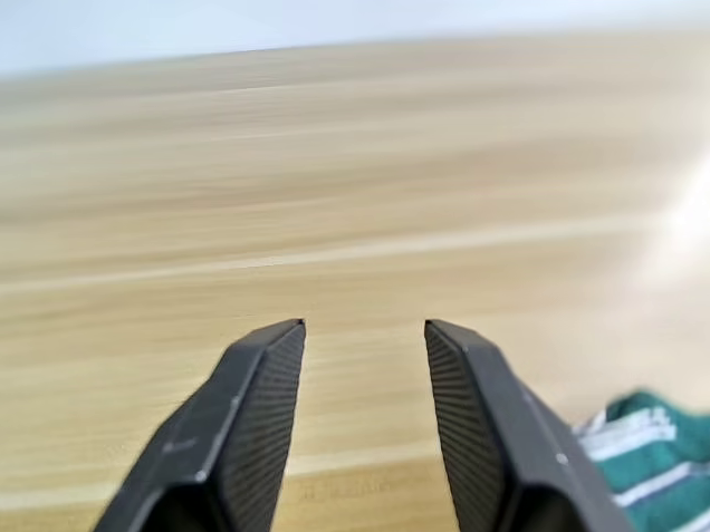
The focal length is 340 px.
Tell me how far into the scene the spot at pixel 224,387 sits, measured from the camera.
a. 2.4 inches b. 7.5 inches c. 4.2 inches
a
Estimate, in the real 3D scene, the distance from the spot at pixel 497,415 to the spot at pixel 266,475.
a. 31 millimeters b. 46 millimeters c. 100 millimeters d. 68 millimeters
b
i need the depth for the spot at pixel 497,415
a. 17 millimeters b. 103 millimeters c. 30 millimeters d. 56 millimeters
d
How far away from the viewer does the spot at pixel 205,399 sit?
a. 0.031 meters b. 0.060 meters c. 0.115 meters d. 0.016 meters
b
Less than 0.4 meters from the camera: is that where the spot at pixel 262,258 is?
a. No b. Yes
b
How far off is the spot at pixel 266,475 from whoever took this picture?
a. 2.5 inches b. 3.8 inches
a
